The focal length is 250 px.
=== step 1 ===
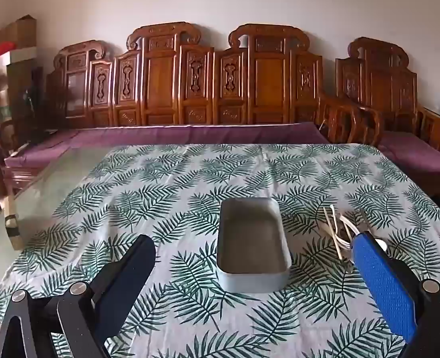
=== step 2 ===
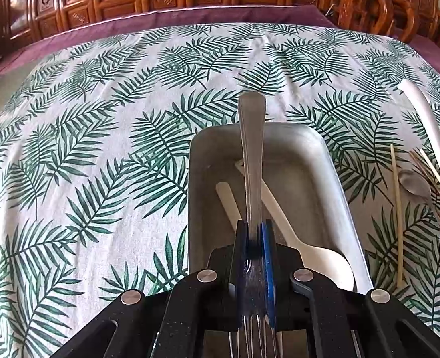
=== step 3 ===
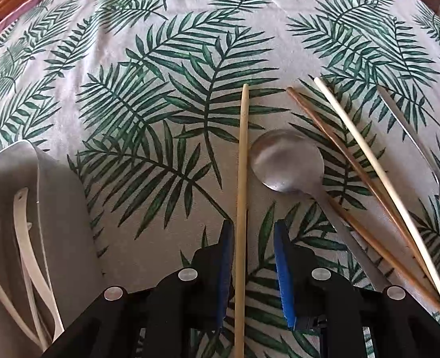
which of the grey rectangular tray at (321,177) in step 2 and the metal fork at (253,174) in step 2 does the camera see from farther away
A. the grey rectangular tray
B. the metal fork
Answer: A
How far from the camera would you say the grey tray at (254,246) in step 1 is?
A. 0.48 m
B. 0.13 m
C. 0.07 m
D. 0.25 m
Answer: A
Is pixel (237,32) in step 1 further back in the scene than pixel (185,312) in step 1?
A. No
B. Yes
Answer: B
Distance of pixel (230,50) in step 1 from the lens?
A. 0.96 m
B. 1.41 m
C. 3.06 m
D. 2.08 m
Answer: B
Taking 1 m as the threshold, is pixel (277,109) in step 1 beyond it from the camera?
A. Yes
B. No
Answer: A
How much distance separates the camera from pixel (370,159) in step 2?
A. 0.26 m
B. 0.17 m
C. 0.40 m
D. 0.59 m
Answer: A
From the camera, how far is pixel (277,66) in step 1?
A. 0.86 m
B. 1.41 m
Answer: B
